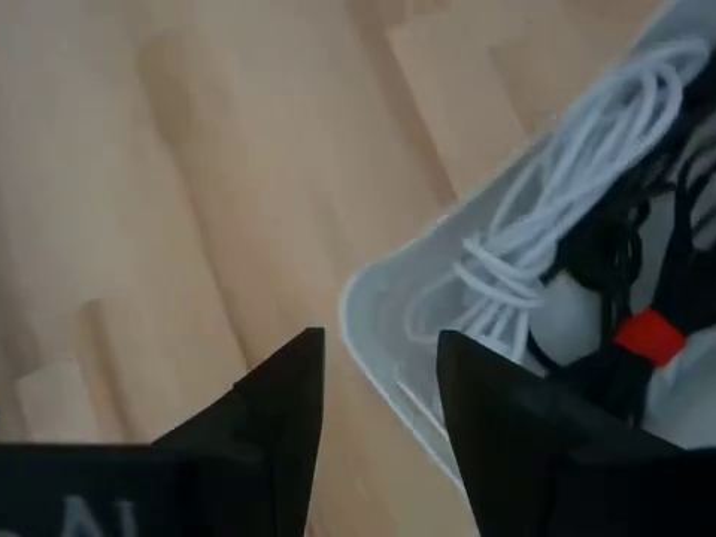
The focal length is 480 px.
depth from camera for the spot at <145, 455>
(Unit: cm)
3.5 centimeters

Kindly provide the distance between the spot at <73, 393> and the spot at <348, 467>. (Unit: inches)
6.2 inches

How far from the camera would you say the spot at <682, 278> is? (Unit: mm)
206 millimeters

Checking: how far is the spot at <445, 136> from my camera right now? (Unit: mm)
260 millimeters

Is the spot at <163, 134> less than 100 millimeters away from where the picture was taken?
No

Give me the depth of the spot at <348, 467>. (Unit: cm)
24.8 centimeters

